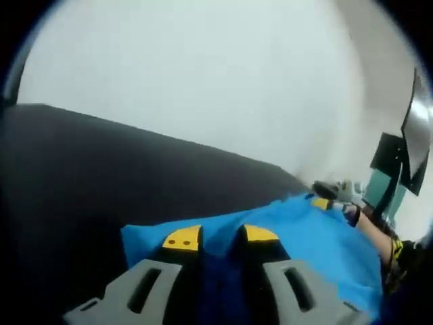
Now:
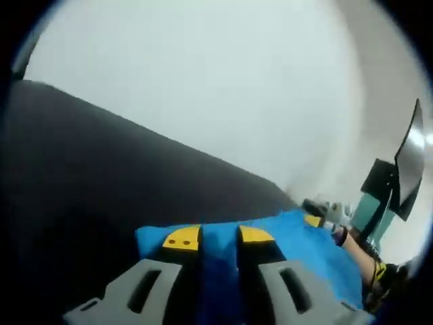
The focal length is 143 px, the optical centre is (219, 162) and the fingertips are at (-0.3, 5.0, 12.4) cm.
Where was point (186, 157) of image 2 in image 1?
[187, 152]
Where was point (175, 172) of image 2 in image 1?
[174, 168]
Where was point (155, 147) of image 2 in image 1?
[155, 146]
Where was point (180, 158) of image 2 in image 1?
[180, 154]
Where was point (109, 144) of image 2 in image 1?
[108, 150]
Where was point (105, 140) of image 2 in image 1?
[104, 147]
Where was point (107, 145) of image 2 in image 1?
[106, 151]
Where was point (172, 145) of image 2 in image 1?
[173, 142]
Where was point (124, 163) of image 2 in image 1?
[122, 166]
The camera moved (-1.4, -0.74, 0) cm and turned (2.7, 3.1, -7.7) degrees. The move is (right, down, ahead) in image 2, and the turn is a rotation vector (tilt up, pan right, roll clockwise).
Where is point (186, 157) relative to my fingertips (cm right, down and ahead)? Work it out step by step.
Same point in image 1: (187, 152)
Lens distortion: small
Without the rotation = (187, 152) rotated by (-2.7, -3.1, 7.7) degrees = (180, 154)
Disparity in x = 180 - 186 = -6 px, too small to triangulate
Depth ≈ 31.8 cm
Right of the camera ≈ -7.5 cm
Down from the camera ≈ -1.2 cm
Offset = (right, down, depth) - fingertips = (-7.5, -1.2, 31.8) - (-0.3, 5.0, 12.4) = (-7.2, -6.2, 19.4) cm
Is that point where the fingertips would close? no
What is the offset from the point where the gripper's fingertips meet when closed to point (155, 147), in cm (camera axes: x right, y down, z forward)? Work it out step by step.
Same point in image 1: (155, 146)
Lens distortion: small
Without the rotation = (155, 146) rotated by (-2.7, -3.1, 7.7) degrees = (148, 143)
Disparity in x = 148 - 155 = -7 px, too small to triangulate
Depth ≈ 26.6 cm
Right of the camera ≈ -12.7 cm
Down from the camera ≈ -3.1 cm
Offset = (right, down, depth) - fingertips = (-12.7, -3.1, 26.6) - (-0.3, 5.0, 12.4) = (-12.4, -8.1, 14.2) cm
Is that point where the fingertips would close? no
